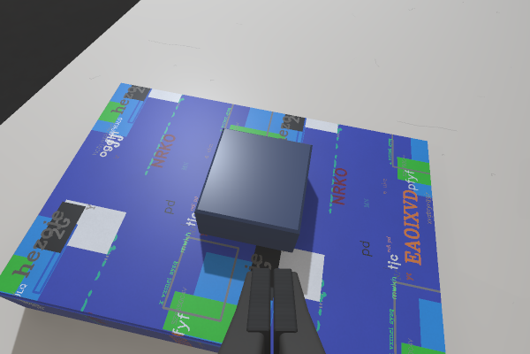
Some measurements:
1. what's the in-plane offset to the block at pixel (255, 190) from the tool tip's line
left by 0.3 inches, up by 0.8 inches
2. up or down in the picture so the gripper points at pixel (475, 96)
up
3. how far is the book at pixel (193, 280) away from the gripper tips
approx. 2.0 inches
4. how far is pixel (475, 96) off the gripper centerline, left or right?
right by 6.5 inches
